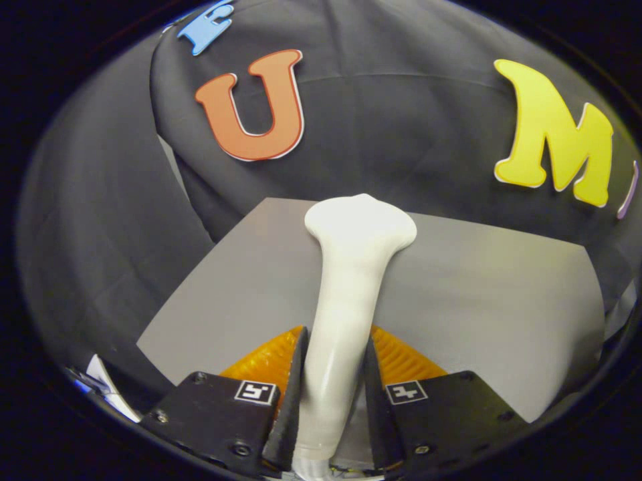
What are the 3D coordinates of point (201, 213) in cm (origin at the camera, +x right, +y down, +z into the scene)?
(-37.7, -9.8, 59.8)

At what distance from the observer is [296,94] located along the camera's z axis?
300 millimetres

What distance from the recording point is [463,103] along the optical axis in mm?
215

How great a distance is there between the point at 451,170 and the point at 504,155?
120mm

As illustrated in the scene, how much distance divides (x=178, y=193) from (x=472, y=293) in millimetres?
686

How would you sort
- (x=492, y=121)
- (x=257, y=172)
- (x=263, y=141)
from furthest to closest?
1. (x=257, y=172)
2. (x=263, y=141)
3. (x=492, y=121)

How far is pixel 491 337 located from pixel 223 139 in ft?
1.895

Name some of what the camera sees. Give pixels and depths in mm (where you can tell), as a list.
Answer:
- grey table (492,307): 107 mm
- white garment steamer (348,294)

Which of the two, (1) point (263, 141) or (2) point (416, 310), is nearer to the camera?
(2) point (416, 310)

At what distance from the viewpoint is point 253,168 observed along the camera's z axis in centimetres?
46.1

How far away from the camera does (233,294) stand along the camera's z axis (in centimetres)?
15.5

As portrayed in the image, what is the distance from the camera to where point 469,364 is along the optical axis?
82 millimetres

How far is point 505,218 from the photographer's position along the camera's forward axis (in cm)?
33.0

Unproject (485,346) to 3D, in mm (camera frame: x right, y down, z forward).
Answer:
(101, 77, 88)

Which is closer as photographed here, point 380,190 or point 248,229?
point 248,229

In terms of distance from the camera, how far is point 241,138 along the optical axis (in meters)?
0.400

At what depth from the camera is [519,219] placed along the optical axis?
1.022 feet

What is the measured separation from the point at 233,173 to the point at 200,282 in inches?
15.87
